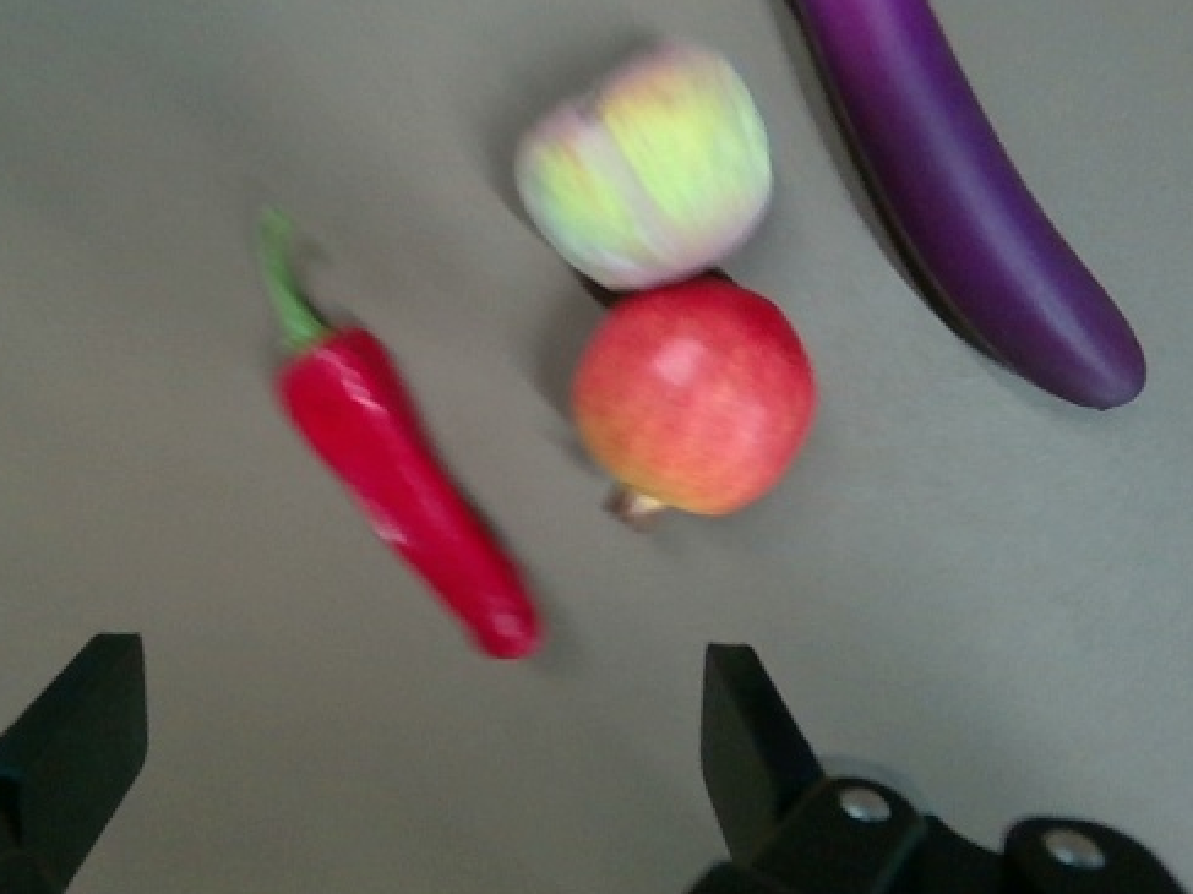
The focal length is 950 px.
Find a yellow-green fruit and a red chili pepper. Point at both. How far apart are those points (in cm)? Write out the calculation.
Yellow-green fruit: pixel (643, 175), depth ≈ 27.7 cm
Red chili pepper: pixel (339, 383), depth ≈ 33.8 cm
Gap across the image ≈ 11.7 cm
Depth gap = 33.8 − 27.7 = 6.1 cm
Total distance = √(gap across the image² + depth gap²) = √(11.7² + 6.1²) = 13.2 cm
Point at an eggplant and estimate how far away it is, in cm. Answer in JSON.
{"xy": [1008, 280], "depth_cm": 31.0}
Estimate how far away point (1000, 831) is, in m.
0.37
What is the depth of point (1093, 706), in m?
0.36
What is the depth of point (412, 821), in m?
0.40
